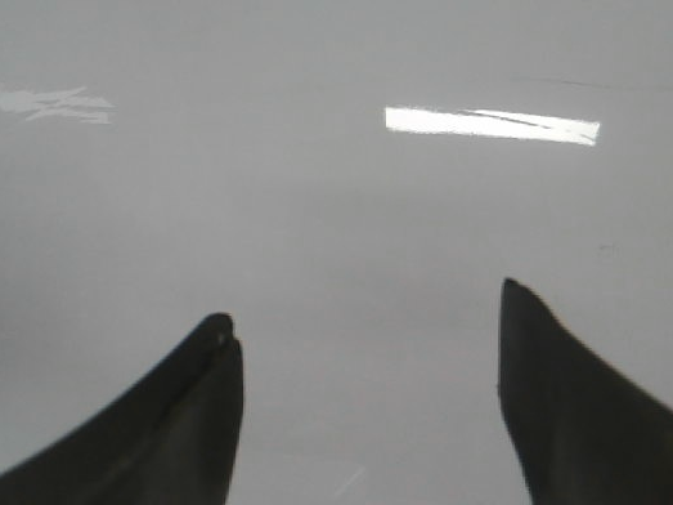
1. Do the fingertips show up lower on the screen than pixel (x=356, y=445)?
No.
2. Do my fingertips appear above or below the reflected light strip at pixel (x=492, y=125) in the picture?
In the picture, the fingertips are below the reflected light strip at pixel (x=492, y=125).
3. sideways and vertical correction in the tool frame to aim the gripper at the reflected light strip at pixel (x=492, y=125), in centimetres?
The in-plane displacement from the gripper axis to the reflected light strip at pixel (x=492, y=125) amounts to 7.6 centimetres to the right and 3.4 centimetres down.
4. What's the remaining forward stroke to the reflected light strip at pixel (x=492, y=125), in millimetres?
For the fingertips to be even with the reflected light strip at pixel (x=492, y=125), the arm must advance 281 millimetres.
